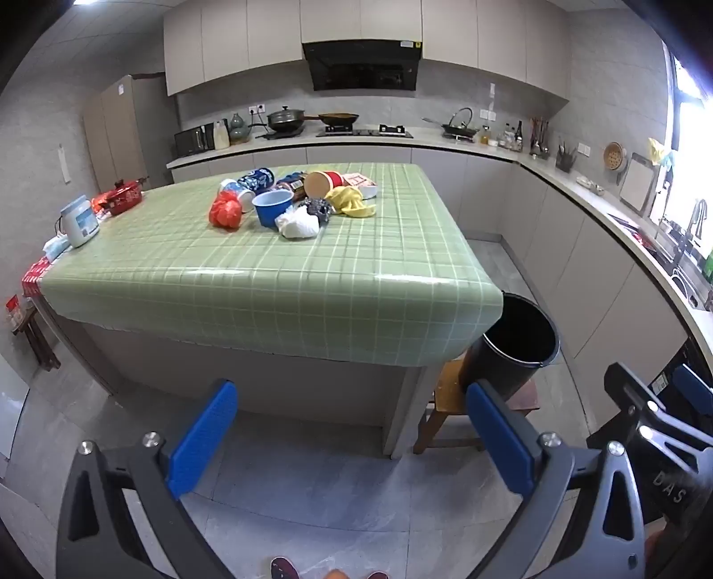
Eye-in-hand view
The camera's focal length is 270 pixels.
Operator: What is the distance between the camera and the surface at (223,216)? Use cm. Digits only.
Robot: 49.2
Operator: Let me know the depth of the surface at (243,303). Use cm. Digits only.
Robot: 38.8
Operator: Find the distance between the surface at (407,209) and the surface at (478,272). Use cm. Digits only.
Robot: 24.2
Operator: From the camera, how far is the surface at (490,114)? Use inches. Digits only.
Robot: 71.0
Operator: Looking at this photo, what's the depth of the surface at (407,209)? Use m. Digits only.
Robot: 0.551
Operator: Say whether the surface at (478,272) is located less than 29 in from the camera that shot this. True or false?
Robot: True.
